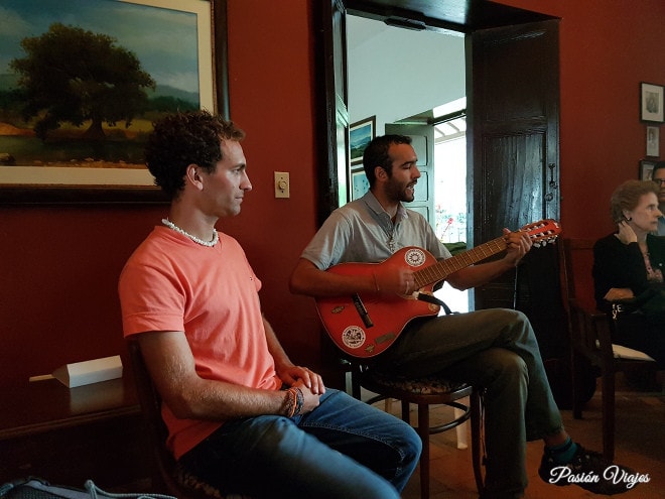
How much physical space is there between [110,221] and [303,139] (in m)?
0.84

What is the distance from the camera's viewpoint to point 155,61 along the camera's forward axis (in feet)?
5.66

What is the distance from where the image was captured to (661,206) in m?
2.75

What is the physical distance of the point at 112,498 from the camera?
2.88ft

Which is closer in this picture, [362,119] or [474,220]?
[474,220]

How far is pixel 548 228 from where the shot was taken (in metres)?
1.67

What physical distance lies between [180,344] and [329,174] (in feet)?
4.13

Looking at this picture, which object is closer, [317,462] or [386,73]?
[317,462]

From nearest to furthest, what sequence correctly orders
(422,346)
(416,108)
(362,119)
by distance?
1. (422,346)
2. (416,108)
3. (362,119)

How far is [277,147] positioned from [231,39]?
0.45m

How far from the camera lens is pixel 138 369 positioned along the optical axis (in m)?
0.95

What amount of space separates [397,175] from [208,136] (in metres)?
0.91

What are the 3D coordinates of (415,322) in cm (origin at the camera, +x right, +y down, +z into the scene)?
(28, 25, 162)

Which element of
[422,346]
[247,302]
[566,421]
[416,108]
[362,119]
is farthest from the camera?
[362,119]

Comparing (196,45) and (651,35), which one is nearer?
(196,45)

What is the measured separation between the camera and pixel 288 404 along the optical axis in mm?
1011

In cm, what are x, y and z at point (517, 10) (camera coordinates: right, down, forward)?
(102, -131, 263)

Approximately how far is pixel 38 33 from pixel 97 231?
65cm

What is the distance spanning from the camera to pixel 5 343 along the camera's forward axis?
154 cm

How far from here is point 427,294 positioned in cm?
165

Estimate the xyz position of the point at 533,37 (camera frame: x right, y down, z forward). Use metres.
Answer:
(1.15, -1.21, 2.73)

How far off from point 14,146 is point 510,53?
2.53 m

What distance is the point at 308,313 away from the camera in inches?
80.5
